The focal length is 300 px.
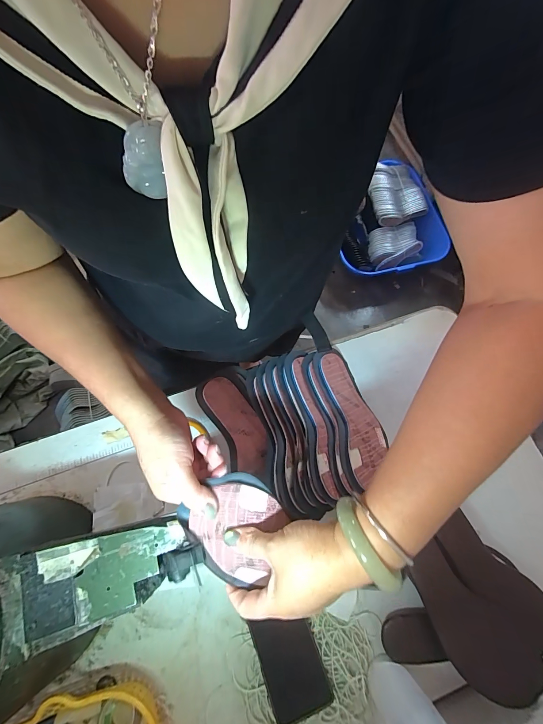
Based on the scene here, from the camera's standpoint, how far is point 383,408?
521 millimetres

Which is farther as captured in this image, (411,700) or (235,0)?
(411,700)

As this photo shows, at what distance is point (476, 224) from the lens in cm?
19.3

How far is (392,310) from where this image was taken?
1471 mm

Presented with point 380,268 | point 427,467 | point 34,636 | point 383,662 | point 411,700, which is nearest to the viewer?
point 427,467

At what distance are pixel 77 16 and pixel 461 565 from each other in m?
0.620

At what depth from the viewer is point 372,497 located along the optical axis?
228 mm

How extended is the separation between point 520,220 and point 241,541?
1.039ft

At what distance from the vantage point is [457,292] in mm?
1567

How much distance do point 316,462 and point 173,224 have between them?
1.220ft

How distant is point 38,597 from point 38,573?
20mm

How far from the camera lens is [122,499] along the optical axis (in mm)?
469

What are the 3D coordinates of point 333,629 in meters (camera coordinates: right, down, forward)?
(0.085, 0.370, 0.421)

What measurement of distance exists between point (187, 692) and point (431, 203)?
6.149 ft

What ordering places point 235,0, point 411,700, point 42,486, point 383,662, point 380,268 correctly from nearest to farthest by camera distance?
point 235,0
point 411,700
point 383,662
point 42,486
point 380,268

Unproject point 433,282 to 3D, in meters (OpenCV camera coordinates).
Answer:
(0.803, -0.397, 1.512)

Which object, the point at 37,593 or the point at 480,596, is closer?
the point at 37,593

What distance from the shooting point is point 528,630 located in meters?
0.392

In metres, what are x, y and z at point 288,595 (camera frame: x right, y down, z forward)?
(0.013, 0.182, 0.237)

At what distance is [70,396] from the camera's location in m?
1.145

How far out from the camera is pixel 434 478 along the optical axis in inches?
8.15

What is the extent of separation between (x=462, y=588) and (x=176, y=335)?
1.676 feet

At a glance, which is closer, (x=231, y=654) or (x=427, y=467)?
(x=427, y=467)
